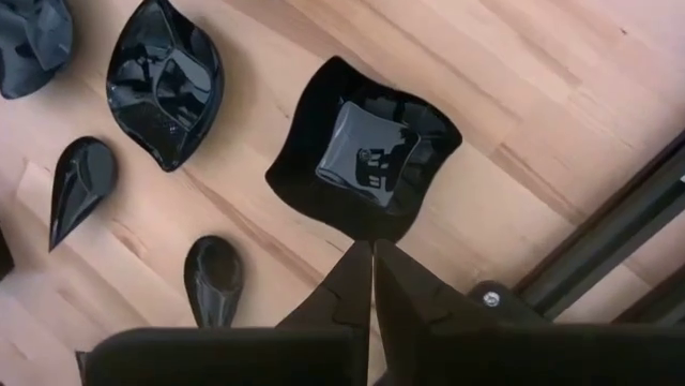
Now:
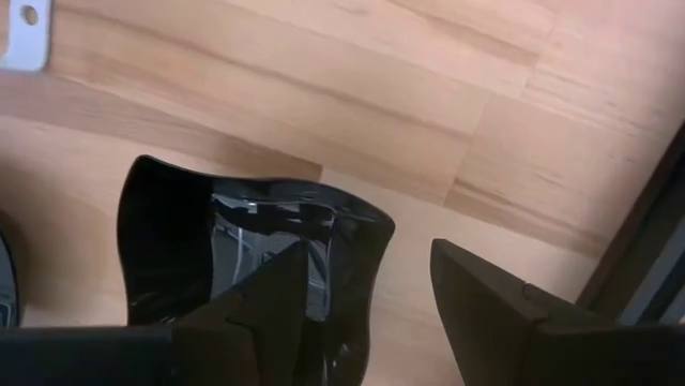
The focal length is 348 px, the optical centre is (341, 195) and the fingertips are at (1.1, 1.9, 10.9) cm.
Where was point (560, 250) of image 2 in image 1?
[553, 212]
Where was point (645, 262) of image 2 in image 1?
[604, 228]
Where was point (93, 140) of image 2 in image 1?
[288, 44]
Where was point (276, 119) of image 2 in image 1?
[407, 69]
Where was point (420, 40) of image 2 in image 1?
[512, 49]
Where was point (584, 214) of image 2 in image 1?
[577, 193]
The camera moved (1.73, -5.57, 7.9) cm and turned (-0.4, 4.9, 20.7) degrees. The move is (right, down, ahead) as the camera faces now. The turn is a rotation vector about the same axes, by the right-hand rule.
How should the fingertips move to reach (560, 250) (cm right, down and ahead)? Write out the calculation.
Same point in image 1: (553, 212)
Lens distortion: small
Corrected for the turn = (553, 212) rotated by (0.4, -4.9, -20.7) degrees = (507, 141)
Parallax in y = 141 - 250 = -109 px
Pixels from centre = 141 - 195 = -54 px
Depth = (focal length * move down - pixels from centre * move ahead) / parallax = (348 * (-5.57) - (-54) * 7.9) / (-109) = (-1938.36 - (-426.6)) / (-109) = -1511.76 / (-109) = 13.9 cm
Right of the camera ~ 8.9 cm
Down from the camera ~ 2.2 cm
Offset = (right, down, depth) - fingertips = (8.9, 2.2, 13.9) - (1.1, 1.9, 10.9) = (7.8, 0.3, 3.0) cm
Between the fingers? no
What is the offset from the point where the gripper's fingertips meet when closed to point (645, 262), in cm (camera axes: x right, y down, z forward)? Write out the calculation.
Same point in image 1: (604, 228)
Lens distortion: small
Corrected for the turn = (604, 228) rotated by (0.4, -4.9, -20.7) degrees = (555, 139)
Parallax in y = 139 - 262 = -123 px
Pixels from centre = 139 - 195 = -56 px
Depth = (focal length * move down - pixels from centre * move ahead) / parallax = (348 * (-5.57) - (-56) * 7.9) / (-123) = (-1938.36 - (-442.4)) / (-123) = -1495.96 / (-123) = 12.2 cm
Right of the camera ~ 10.9 cm
Down from the camera ~ 2.4 cm
Offset = (right, down, depth) - fingertips = (10.9, 2.4, 12.2) - (1.1, 1.9, 10.9) = (9.8, 0.5, 1.3) cm
Between the fingers? no
